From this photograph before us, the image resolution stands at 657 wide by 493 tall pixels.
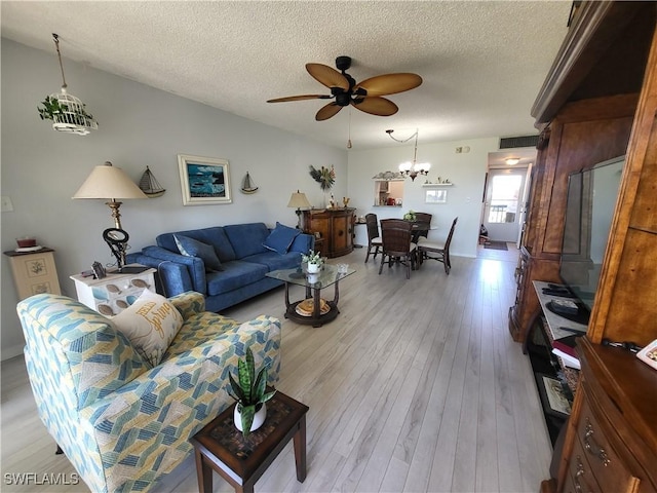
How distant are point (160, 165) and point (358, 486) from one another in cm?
344

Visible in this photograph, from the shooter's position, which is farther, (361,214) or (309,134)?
(361,214)

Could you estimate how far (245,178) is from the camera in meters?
3.97

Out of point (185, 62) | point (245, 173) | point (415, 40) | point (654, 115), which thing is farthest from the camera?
point (245, 173)

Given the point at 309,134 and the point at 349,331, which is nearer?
the point at 349,331

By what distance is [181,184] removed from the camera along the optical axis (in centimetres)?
315

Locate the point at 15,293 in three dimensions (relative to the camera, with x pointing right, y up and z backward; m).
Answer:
(-2.61, -0.39, -2.10)

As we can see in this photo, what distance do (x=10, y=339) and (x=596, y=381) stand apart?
3.77 meters

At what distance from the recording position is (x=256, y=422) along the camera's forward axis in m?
0.98

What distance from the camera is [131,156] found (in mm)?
2682

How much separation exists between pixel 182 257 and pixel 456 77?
10.6ft

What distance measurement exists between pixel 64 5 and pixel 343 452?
315 cm

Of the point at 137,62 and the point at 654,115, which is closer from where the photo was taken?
the point at 654,115

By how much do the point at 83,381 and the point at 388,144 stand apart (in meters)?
6.04

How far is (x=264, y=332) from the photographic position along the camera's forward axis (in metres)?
1.44

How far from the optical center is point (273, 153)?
443 cm

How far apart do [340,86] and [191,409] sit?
90.3 inches

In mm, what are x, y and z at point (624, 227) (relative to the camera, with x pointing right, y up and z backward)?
(950, 61, -807)

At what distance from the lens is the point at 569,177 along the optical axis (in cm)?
187

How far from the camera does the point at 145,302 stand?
1.44m

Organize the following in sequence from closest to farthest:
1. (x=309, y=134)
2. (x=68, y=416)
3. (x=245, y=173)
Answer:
(x=68, y=416) < (x=245, y=173) < (x=309, y=134)

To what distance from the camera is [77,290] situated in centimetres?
227

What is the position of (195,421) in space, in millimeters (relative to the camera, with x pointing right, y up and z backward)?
(-606, -798, -1146)
